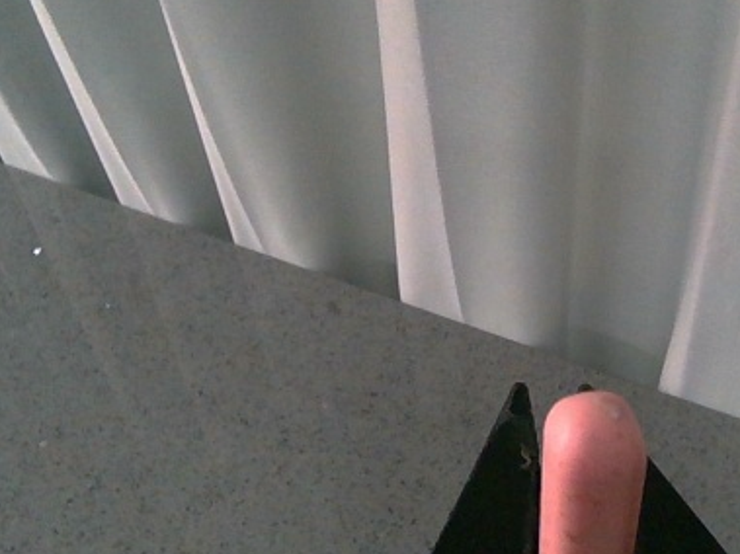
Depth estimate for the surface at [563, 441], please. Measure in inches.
2.6

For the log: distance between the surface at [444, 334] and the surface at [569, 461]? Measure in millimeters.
464

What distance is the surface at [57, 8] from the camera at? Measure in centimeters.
53.0

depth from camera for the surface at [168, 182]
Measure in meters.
0.637

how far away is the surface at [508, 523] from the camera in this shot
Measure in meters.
0.072

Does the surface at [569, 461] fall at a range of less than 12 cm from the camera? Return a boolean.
True

